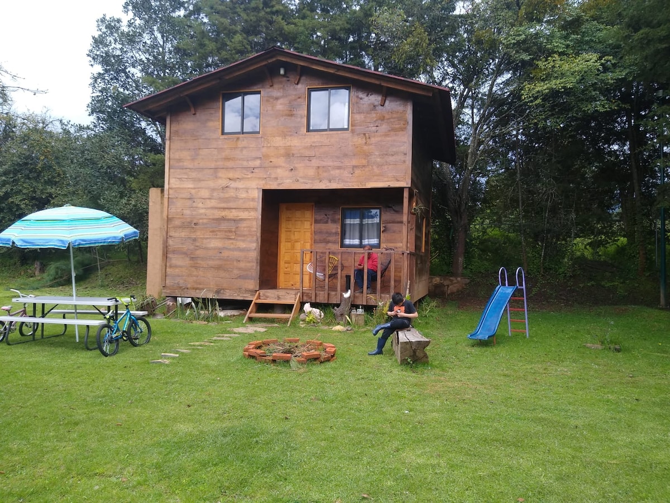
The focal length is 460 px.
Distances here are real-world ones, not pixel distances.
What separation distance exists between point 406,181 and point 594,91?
7.91 meters

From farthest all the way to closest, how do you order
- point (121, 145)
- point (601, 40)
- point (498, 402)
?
1. point (121, 145)
2. point (601, 40)
3. point (498, 402)

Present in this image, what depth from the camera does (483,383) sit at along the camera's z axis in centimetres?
619

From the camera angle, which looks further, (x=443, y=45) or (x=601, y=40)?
(x=443, y=45)

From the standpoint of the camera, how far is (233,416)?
15.6 ft

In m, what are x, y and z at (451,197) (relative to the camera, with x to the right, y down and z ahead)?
(4.60, -2.14, 18.05)

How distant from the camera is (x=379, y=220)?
12.8 meters

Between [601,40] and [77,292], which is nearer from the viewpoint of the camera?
[601,40]

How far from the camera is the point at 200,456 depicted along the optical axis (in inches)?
150

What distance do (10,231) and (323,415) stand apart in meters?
6.39

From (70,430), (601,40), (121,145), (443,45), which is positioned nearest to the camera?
(70,430)

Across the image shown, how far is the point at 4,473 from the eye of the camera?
354 cm

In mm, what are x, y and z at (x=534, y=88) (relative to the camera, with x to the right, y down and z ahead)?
(6222, -5105, 14359)

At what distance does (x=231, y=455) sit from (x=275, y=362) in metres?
3.02

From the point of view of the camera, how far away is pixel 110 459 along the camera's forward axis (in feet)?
12.4

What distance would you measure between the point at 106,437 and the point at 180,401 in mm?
1073

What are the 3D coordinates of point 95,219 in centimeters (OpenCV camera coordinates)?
(-415, -56, 796)

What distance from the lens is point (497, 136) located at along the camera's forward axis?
17.5 metres

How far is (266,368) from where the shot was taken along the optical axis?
659cm

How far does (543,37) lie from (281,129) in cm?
947

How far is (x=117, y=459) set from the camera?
12.4ft

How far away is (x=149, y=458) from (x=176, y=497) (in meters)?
0.69

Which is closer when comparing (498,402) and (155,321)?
(498,402)
